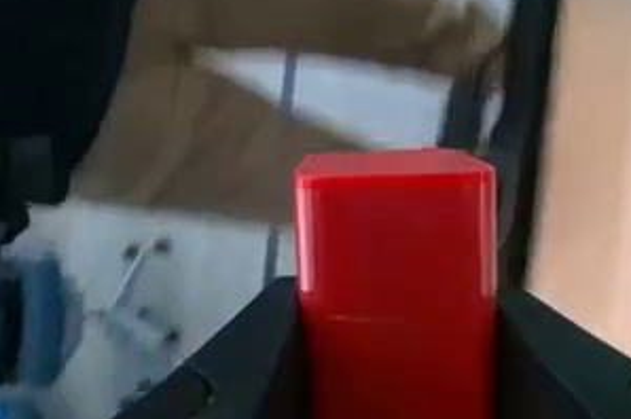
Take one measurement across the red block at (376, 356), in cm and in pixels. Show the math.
Actual span ≈ 2.3 cm
Edge pixels: (311, 358), (493, 355)
Apparent span = sqrt((493 - 311)^2 + (358 - 355)^2) = 182 px
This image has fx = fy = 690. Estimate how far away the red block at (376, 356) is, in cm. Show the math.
Distance from the camera = focal length * actual span / apparent span = 690 * 2.3 / 182 = 8.7 cm
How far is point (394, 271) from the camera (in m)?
0.09
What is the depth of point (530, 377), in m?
0.08
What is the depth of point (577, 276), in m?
0.32
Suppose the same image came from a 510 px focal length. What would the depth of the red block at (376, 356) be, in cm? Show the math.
Distance from the camera = focal length * actual span / apparent span = 510 * 2.3 / 182 = 6.4 cm
